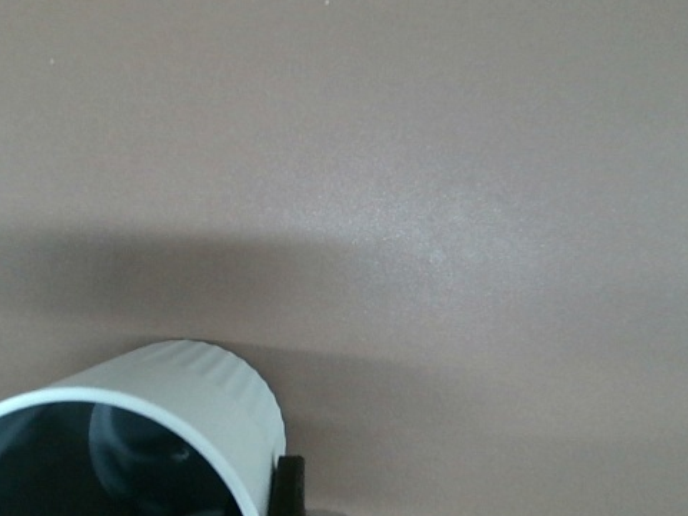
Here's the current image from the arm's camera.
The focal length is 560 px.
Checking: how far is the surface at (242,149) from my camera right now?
Estimated at 0.204m.
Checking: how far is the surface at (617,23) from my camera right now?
Estimated at 0.216m.
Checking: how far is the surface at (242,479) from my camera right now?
Estimated at 0.120m.
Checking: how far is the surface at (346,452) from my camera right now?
Estimated at 0.210m.
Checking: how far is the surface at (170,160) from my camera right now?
Estimated at 0.202m.
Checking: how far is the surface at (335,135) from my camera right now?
Estimated at 0.207m.
